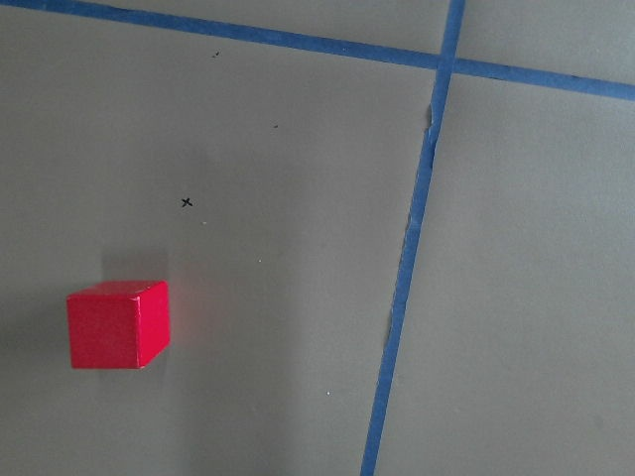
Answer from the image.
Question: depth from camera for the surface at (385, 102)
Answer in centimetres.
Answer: 32.1

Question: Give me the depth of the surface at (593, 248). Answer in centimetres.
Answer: 32.4

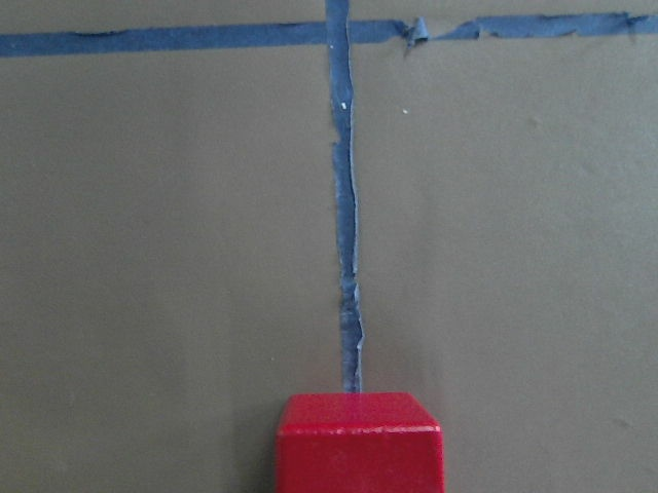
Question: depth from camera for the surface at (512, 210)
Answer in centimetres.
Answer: 19.8

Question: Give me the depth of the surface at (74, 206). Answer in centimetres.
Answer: 19.5

